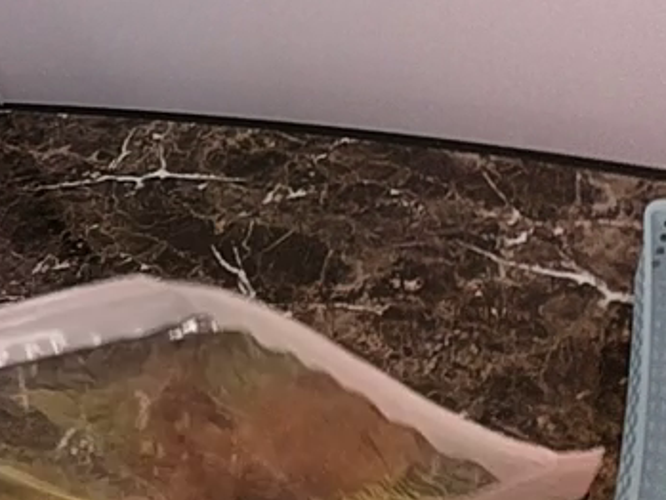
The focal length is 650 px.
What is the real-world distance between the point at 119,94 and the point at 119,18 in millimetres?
124

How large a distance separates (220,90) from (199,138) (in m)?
0.064

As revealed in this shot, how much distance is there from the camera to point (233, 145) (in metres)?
0.702

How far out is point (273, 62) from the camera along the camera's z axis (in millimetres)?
677

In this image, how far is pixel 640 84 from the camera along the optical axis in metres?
0.558

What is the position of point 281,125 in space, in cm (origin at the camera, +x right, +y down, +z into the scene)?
(-5.7, -14.0, 72.4)

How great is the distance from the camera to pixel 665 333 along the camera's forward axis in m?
0.487

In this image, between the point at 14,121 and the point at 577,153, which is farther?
the point at 14,121

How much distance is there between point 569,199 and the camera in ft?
1.942

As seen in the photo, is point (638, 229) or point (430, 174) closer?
point (638, 229)

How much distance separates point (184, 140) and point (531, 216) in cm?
38.8

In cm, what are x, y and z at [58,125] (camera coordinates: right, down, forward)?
(-35.5, -16.3, 78.6)

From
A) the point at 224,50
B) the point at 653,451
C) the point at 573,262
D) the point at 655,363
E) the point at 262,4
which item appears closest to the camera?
the point at 653,451

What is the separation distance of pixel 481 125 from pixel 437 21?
0.125 m

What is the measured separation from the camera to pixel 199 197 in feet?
2.162

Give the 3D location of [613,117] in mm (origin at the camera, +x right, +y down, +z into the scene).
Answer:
(279, -125, 597)

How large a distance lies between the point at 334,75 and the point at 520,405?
0.381m

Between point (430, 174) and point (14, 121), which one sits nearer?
point (430, 174)

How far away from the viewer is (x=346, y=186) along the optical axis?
641 millimetres

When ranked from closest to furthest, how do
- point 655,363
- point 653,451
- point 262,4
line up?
point 653,451, point 655,363, point 262,4

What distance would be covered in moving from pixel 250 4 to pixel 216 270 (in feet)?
0.886

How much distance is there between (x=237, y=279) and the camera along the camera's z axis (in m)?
0.584

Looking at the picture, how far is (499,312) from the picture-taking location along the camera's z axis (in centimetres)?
52.8
